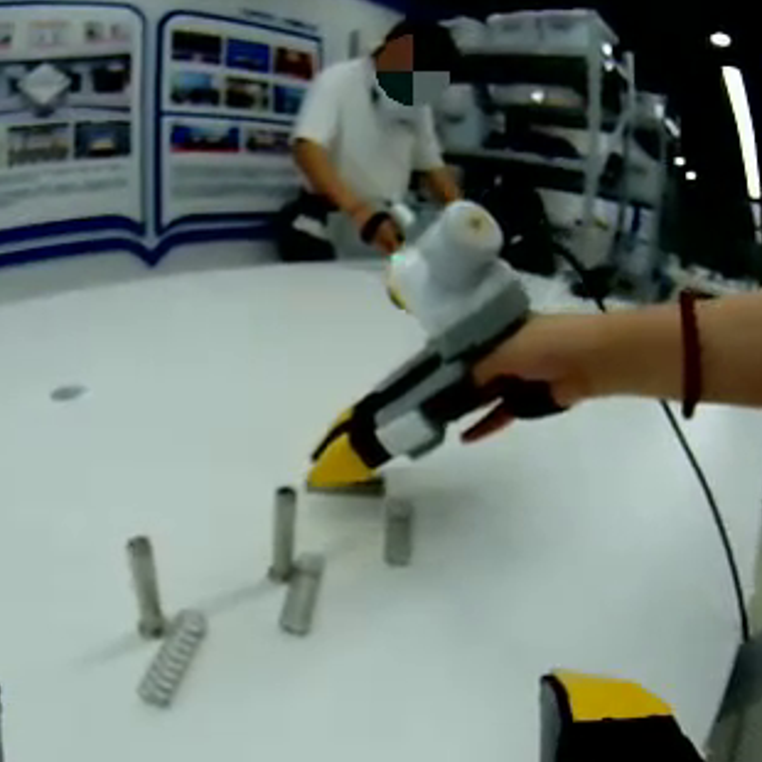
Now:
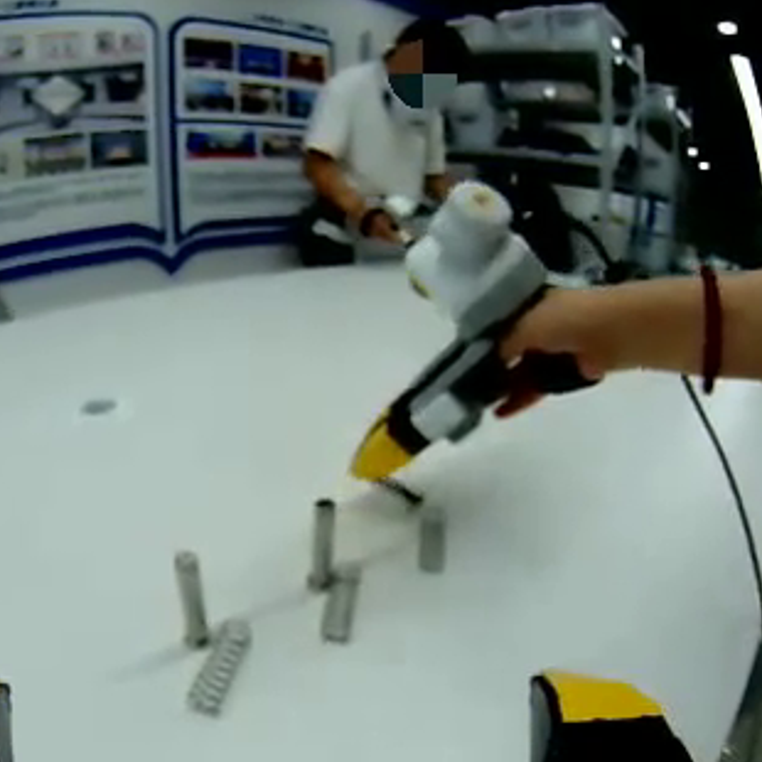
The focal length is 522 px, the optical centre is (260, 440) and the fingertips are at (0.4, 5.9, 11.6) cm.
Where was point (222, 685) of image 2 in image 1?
[174, 676]
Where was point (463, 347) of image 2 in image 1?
[436, 361]
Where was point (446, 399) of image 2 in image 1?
[415, 417]
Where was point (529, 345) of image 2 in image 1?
[505, 371]
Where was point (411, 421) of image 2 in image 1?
[376, 435]
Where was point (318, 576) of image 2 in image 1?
[279, 567]
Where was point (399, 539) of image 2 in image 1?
[364, 531]
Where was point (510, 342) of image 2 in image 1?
[485, 366]
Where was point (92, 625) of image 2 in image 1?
[47, 612]
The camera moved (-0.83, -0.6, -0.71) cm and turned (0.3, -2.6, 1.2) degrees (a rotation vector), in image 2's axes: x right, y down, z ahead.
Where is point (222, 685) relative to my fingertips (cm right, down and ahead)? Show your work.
Same point in image 1: (174, 676)
Lens distortion: too large to triangulate
Estimated depth ≈ 23.5 cm
Right of the camera ≈ -1.9 cm
Down from the camera ≈ 12.0 cm
Offset = (right, down, depth) − fingertips = (-1.9, 12.0, 23.5) − (0.4, 5.9, 11.6) = (-2.3, 6.1, 11.9) cm
Between the fingers? no
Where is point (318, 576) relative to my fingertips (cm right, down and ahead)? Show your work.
Same point in image 1: (279, 567)
Lens distortion: too large to triangulate
Estimated depth ≈ 29.6 cm
Right of the camera ≈ 3.4 cm
Down from the camera ≈ 7.9 cm
Offset = (right, down, depth) − fingertips = (3.4, 7.9, 29.6) − (0.4, 5.9, 11.6) = (3.0, 2.0, 18.0) cm
Between the fingers? no
